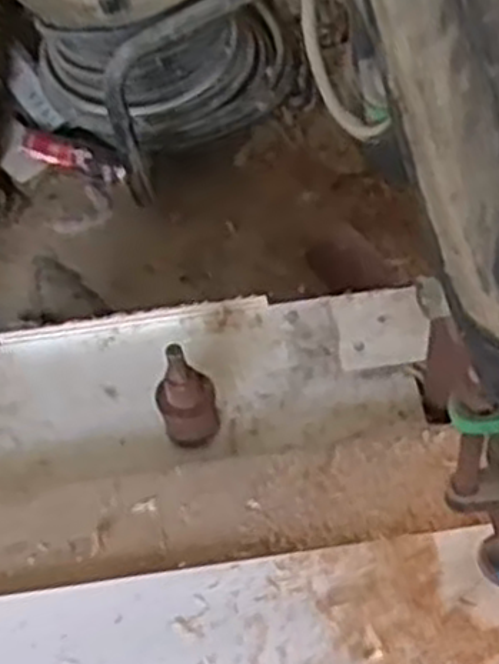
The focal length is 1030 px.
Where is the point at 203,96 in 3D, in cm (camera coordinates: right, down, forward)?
(-4.4, -22.9, 105.5)

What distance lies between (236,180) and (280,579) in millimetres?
603

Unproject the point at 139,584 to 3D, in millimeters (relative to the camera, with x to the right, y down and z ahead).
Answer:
(-60, 137, 547)

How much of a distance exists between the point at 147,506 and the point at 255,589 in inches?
3.36

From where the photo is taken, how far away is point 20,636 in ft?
1.759

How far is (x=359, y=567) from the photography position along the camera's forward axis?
543 millimetres

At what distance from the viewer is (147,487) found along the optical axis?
0.590 meters

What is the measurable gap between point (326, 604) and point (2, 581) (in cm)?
18.1

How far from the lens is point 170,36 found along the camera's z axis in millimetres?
909

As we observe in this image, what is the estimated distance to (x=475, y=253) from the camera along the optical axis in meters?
0.270

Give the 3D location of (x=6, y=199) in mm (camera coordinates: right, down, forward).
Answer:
(-246, -132, 1080)

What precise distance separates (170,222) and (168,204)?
19 millimetres

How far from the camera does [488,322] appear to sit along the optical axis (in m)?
0.257

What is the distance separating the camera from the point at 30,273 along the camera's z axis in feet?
3.357

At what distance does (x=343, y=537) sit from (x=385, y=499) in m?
0.034

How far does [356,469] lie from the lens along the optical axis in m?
0.588

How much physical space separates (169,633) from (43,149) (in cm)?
66.5

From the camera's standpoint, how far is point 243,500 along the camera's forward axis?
0.583 metres
